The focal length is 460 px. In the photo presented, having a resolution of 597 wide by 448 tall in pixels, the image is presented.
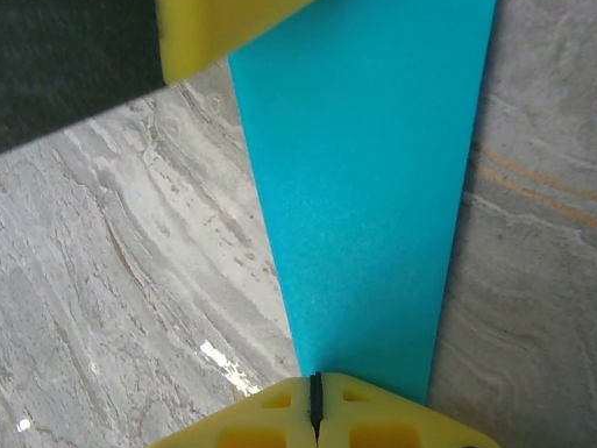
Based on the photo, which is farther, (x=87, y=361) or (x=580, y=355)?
(x=87, y=361)

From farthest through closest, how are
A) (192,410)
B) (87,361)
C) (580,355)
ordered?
(87,361), (192,410), (580,355)

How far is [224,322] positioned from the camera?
0.113 metres

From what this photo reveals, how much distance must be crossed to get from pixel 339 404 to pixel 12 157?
166 mm

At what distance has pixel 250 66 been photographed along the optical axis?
0.090m

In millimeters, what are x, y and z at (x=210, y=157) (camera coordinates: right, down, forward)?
(-21, -16, 109)

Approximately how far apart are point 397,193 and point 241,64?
41 mm

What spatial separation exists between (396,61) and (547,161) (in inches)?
1.10

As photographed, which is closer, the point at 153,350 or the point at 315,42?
the point at 315,42

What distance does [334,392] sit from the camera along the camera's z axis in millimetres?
81

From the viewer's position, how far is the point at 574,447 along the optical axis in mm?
67

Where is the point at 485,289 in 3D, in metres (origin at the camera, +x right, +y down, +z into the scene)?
(0.030, 0.011, 0.072)

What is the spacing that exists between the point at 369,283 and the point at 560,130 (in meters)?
0.039

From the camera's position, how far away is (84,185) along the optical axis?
0.147m

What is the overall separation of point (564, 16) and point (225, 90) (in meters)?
0.068

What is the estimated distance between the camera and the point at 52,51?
5.4cm

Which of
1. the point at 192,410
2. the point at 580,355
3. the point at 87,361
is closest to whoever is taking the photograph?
the point at 580,355

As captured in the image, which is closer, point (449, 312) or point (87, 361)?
point (449, 312)

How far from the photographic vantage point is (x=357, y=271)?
8.3 centimetres

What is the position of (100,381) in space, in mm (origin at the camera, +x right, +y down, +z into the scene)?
(-68, 54, 157)

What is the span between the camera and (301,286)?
0.090m

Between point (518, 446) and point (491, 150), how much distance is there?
1.89 inches

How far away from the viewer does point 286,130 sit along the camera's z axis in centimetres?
8.8
